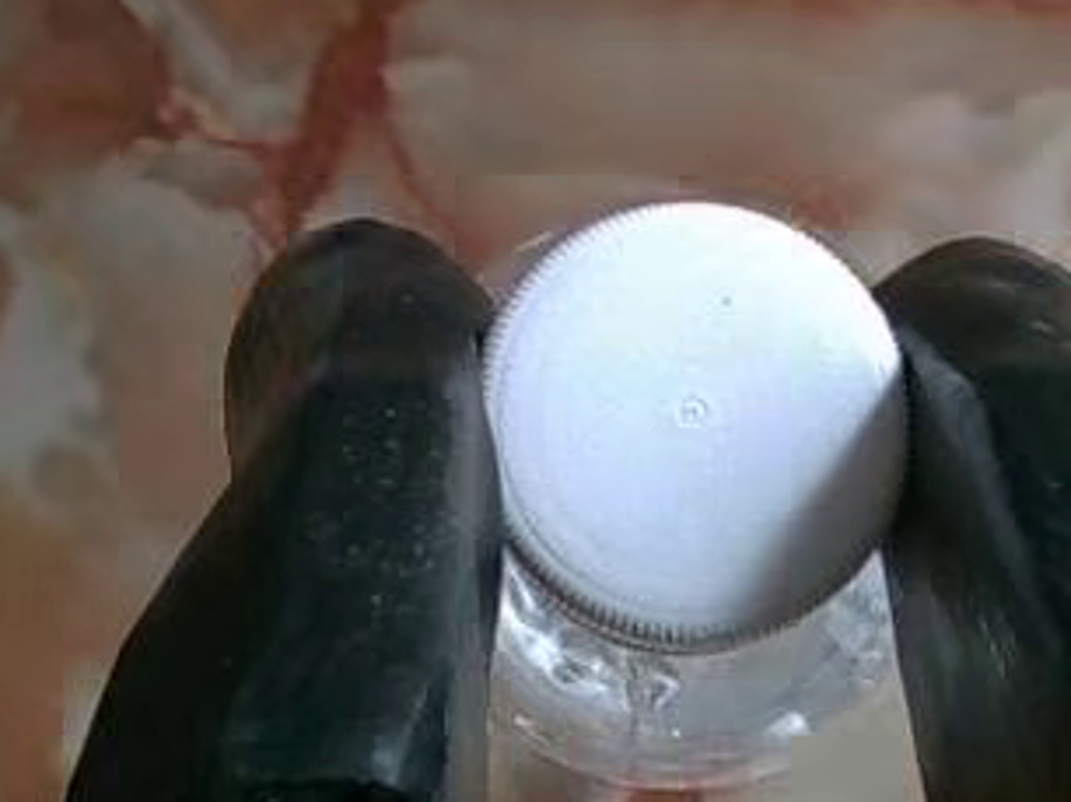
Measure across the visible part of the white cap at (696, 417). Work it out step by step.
Actual size ≈ 2.8 cm
Edge pixels: (696, 204), (696, 646)
Size in the image = 646 − 204 = 442 px
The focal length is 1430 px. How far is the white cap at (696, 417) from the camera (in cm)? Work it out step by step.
Distance from the camera = focal length × actual size ÷ size in the image = 1430 × 2.8 ÷ 442 = 9.1 cm
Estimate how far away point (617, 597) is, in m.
0.09
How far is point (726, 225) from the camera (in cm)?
9.3
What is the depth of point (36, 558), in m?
0.25
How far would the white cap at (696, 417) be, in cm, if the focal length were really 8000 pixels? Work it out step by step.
Distance from the camera = focal length × actual size ÷ size in the image = 8000 × 2.8 ÷ 442 = 50.7 cm
